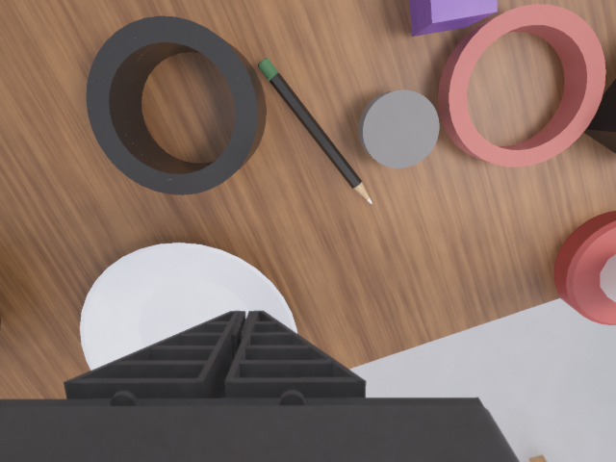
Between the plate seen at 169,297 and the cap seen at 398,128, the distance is 22.2 cm.
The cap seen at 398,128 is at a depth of 26.1 cm.
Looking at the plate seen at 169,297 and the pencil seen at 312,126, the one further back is the plate.
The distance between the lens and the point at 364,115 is 26.7 cm.
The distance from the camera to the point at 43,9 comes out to 26.7 cm.
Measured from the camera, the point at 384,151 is 26.6 cm away.
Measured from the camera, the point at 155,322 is 33.5 cm away.
